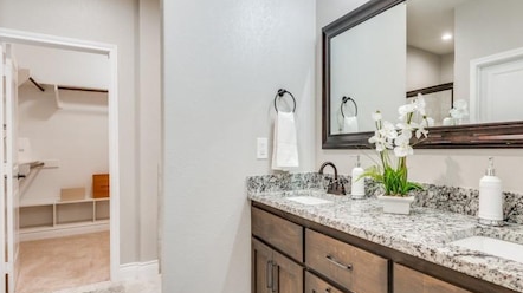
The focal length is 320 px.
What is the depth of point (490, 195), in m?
1.079
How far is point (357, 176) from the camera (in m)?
1.650
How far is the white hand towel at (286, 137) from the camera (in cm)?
187.5
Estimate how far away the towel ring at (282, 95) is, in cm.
193.7
